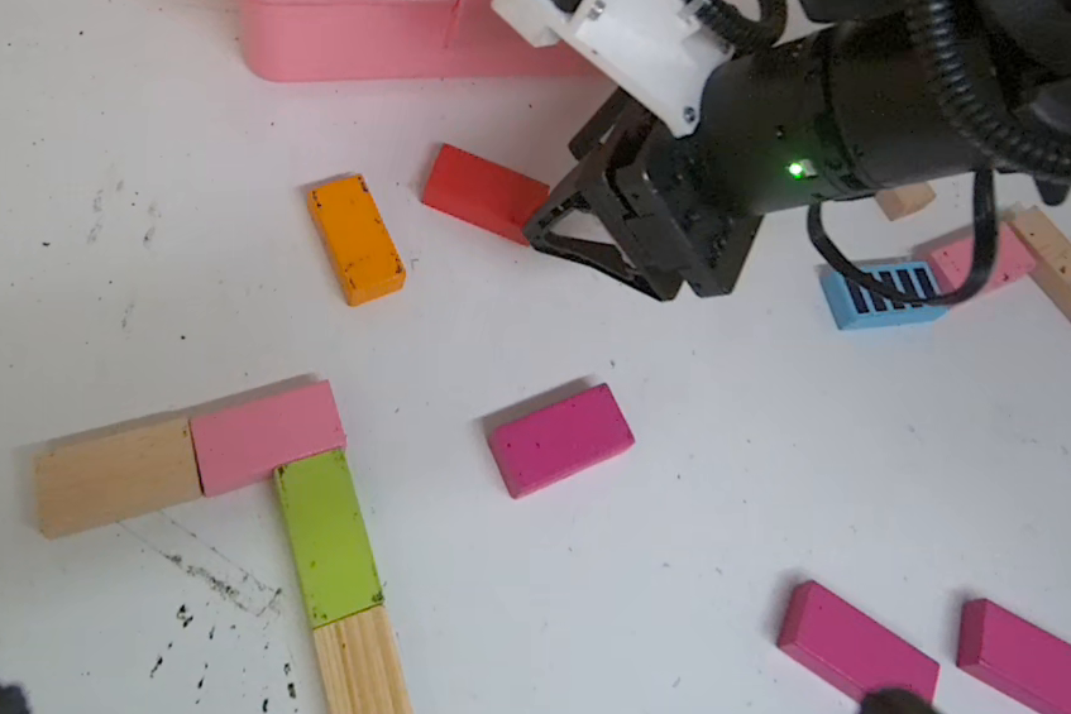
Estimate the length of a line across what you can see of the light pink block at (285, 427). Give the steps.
Real size ≈ 6.0 cm
Edge pixels: (196, 460), (338, 408)
Size in the image = √((338 − 196)² + (460 − 408)²) = 151 px
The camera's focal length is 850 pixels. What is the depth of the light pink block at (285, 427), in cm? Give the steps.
Depth = focal length × real size / size in the image = 850 × 6.0 / 151 = 33.8 cm
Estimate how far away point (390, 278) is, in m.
0.392
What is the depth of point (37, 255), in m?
0.382
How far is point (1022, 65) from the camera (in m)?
0.220
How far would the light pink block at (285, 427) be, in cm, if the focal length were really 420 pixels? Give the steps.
Depth = focal length × real size / size in the image = 420 × 6.0 / 151 = 16.7 cm
